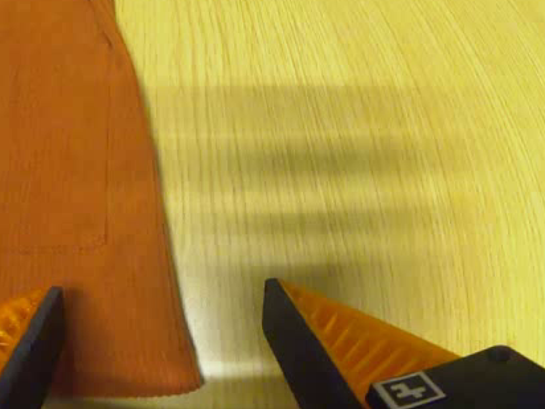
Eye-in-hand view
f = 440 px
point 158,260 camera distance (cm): 16.5
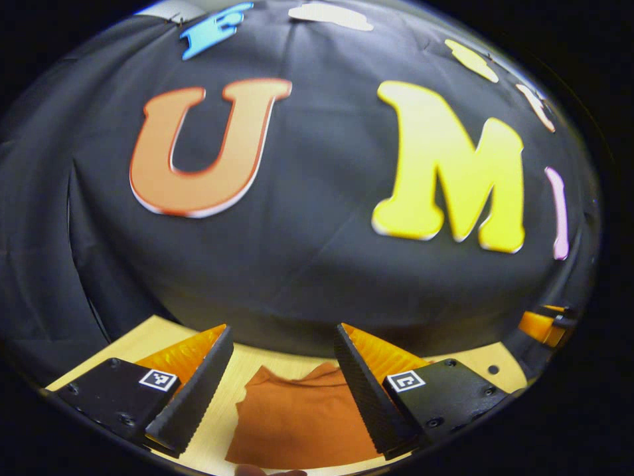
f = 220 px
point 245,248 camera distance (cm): 28.6
